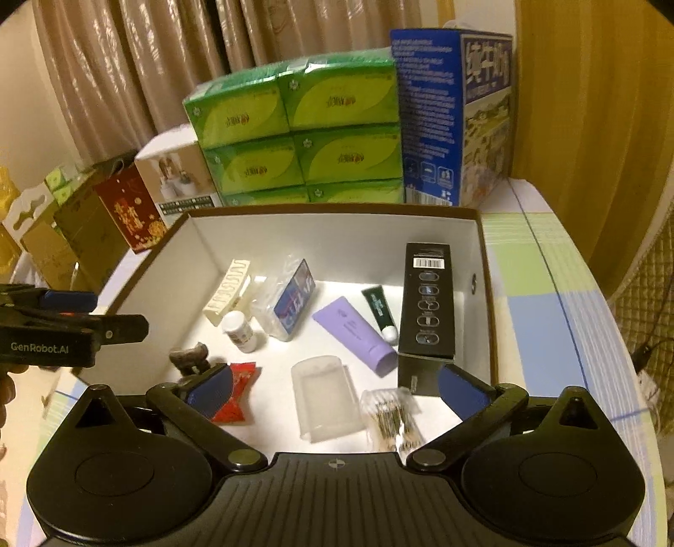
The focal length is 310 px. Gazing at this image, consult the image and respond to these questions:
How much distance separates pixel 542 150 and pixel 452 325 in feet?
1.534

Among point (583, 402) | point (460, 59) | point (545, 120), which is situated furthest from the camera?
point (545, 120)

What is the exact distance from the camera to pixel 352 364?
31.6 cm

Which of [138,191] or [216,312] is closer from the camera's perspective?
[216,312]

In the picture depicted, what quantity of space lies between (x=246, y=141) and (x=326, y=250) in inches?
7.23

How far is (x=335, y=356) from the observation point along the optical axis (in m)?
0.313

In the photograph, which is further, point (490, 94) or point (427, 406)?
point (490, 94)

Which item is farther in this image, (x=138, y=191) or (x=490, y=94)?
(x=138, y=191)

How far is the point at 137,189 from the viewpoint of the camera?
1.422 ft

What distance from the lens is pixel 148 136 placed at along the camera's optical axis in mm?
1191

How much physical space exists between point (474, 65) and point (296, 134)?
0.240 m

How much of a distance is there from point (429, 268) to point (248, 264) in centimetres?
21.5

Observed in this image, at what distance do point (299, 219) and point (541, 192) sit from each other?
1.660ft

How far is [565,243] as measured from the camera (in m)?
0.377

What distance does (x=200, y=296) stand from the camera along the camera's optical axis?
0.404m

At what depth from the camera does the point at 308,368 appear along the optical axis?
0.305 metres

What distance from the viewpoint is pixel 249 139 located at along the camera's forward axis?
364 mm

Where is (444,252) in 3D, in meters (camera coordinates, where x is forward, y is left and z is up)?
(0.288, -0.104, 0.037)

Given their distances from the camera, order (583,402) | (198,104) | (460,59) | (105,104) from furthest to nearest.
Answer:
(105,104)
(198,104)
(460,59)
(583,402)

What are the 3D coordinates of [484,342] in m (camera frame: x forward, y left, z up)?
(0.204, -0.105, -0.036)

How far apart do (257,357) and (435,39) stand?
409 mm

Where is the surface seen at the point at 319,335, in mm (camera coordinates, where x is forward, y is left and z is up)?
(346, 18, -49)

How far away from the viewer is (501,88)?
350 millimetres
